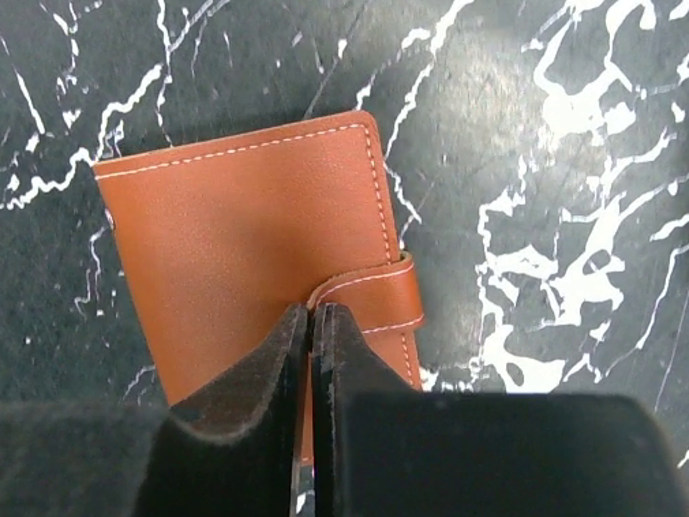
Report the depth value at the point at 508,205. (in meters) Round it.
0.16 m
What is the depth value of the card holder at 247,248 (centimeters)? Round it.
15 cm
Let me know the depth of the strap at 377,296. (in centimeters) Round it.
15 cm
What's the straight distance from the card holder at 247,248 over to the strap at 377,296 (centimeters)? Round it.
4 cm
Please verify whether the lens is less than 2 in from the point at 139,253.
no
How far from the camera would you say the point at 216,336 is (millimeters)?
158 mm
